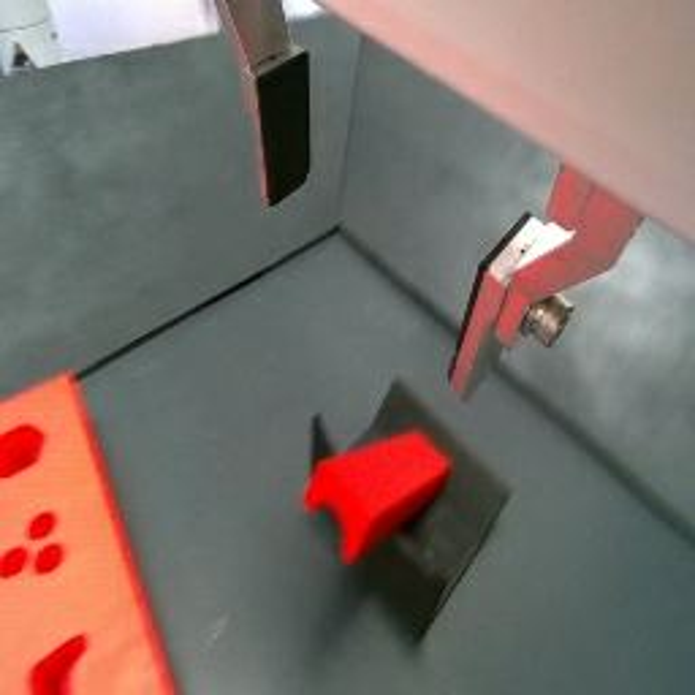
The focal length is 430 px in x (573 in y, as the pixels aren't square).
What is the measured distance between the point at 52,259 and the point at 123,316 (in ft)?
0.228

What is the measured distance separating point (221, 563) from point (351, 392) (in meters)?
0.169

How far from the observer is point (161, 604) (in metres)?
0.296

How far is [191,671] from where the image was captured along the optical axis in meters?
0.275

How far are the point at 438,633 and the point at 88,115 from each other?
46.0cm

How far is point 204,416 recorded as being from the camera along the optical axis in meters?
0.389

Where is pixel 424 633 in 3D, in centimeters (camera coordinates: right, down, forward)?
(6.0, 15.0, 29.8)

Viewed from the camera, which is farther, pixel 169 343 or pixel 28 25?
pixel 28 25

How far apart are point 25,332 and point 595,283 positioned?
0.534 metres

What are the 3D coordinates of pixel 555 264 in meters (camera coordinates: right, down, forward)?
(0.048, -0.014, 0.095)

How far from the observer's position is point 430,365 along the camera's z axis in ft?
1.476

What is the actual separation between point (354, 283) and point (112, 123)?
28.3 cm

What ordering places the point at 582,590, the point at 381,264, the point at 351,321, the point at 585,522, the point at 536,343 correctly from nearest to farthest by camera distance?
the point at 582,590, the point at 585,522, the point at 536,343, the point at 351,321, the point at 381,264

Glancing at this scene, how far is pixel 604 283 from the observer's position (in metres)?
0.414

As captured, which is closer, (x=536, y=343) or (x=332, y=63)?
(x=536, y=343)

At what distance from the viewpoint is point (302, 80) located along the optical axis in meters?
0.131

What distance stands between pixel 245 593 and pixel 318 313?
9.57 inches

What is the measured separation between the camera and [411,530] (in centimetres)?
33.5

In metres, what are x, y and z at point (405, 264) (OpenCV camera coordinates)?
(0.080, -0.077, 0.513)

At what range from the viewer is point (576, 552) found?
345mm

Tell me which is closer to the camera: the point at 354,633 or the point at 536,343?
the point at 354,633

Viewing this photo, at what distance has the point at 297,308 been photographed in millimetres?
482

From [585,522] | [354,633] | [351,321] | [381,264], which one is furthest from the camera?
[381,264]
